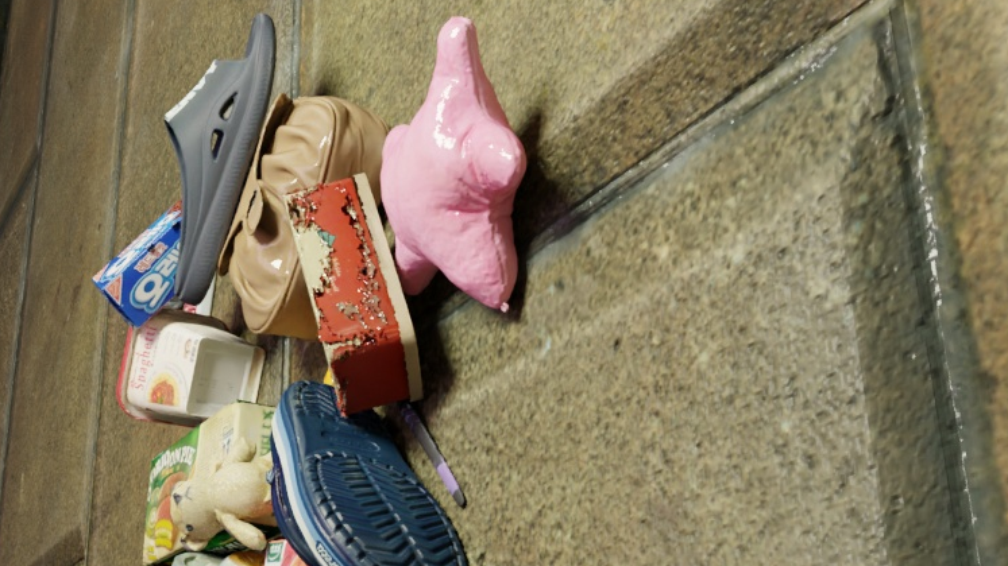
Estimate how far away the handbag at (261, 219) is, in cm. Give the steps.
Edges: (339, 97), (259, 334)
Actual size across the view ≈ 21.0 cm
Apparent size = √((339 − 259)² + (334 − 97)²) = 250 px
Focal length ≈ 1240 px
Depth = focal length × actual size / apparent size = 1240 × 21.0 / 250 = 104.2 cm
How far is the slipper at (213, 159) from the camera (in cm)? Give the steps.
Edges: (267, 13), (176, 299)
Actual size across the view ≈ 26.8 cm
Apparent size = √((267 − 176)² + (299 − 13)²) = 300 px
Depth = focal length × actual size / apparent size = 1240 × 26.8 / 300 = 110.8 cm
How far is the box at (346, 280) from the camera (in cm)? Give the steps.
Edges: (323, 184), (386, 405)
Actual size across the view ≈ 16.7 cm
Apparent size = √((386 − 323)² + (405 − 184)²) = 230 px
Depth = focal length × actual size / apparent size = 1240 × 16.7 / 230 = 90.0 cm
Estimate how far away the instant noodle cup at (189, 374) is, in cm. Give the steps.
Edges: (120, 368), (262, 368)
Actual size across the view ≈ 14.0 cm
Apparent size = 262 − 120 = 142 px
Depth = focal length × actual size / apparent size = 1240 × 14.0 / 142 = 122.3 cm
